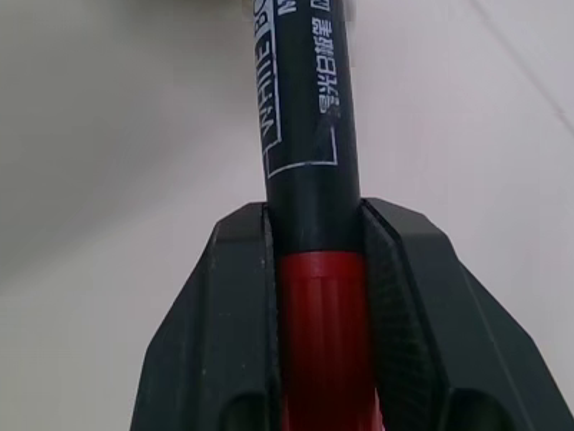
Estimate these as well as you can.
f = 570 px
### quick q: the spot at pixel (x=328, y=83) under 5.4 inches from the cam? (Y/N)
Y

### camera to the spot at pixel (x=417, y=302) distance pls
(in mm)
Its depth is about 68 millimetres.

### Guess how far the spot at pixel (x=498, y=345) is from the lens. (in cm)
I'd estimate 6.5 centimetres.

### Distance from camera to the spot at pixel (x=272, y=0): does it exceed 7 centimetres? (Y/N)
Y

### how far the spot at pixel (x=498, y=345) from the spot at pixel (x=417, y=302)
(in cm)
I'd say 1.0 centimetres.

